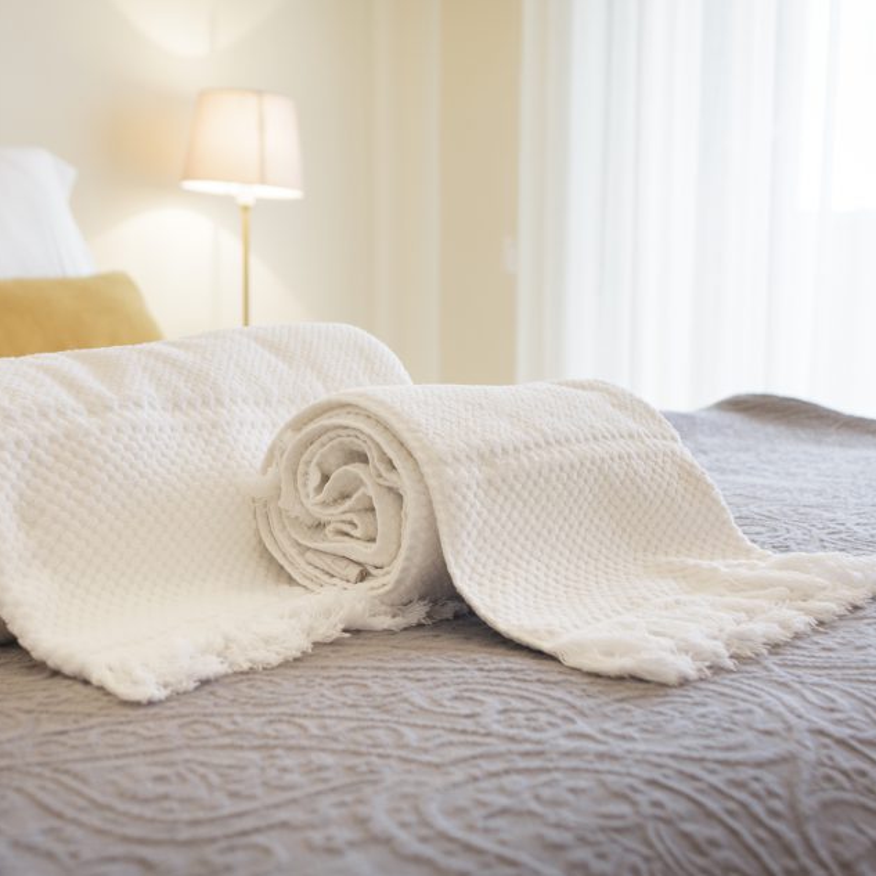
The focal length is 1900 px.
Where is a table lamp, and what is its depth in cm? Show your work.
Location: (245, 151)
Opposite edges: (237, 89), (245, 324)
Span in pixels = √((245 − 237)² + (324 − 89)²) = 235 px
Actual span ≈ 49.3 cm
Distance = focal length × actual span ÷ span in pixels = 1900 × 49.3 ÷ 235 = 398.6 cm
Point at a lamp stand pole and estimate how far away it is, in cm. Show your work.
Location: (244, 235)
Opposite edges: (241, 201), (245, 327)
Span in pixels = √((245 − 241)² + (327 − 201)²) = 126 px
Actual span ≈ 27.5 cm
Distance = focal length × actual span ÷ span in pixels = 1900 × 27.5 ÷ 126 = 414.7 cm
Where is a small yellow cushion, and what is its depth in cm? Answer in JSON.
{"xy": [15, 316], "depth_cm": 307.2}
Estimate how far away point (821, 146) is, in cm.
377.2
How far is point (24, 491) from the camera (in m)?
1.820
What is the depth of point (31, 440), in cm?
183.4
